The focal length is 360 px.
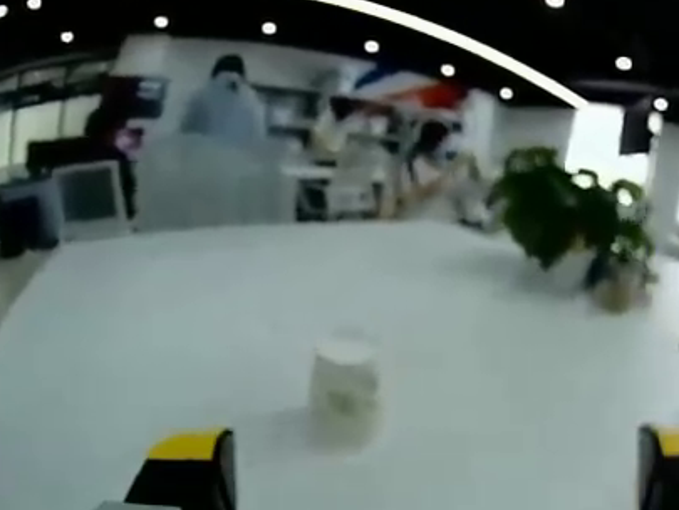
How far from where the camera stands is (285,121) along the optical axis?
472.0 centimetres

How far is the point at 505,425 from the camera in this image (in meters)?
0.285

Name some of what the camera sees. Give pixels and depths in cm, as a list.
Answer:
- upright white paper cup [344,391]: 25.5 cm
- white table [492,421]: 29.3 cm
- leafy green potted plant [579,217]: 55.8 cm

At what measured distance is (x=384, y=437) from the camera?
27.9cm

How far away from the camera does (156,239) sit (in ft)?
2.740

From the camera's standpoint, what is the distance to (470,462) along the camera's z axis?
245mm

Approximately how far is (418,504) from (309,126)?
5.083m

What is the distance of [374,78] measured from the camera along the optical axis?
5045 mm

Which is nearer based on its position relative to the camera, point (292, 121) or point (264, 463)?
point (264, 463)

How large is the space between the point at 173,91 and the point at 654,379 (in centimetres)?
506.9

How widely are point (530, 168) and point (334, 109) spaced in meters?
4.577

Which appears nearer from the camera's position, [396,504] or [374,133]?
[396,504]

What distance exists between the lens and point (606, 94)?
12.659 ft

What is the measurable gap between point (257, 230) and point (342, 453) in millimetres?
772

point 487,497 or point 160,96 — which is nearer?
point 487,497

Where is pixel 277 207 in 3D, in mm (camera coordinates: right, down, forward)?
(-188, -141, 1052)

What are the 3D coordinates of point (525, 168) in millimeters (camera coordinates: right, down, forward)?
(366, -183, 637)

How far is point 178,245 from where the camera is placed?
2.587 ft
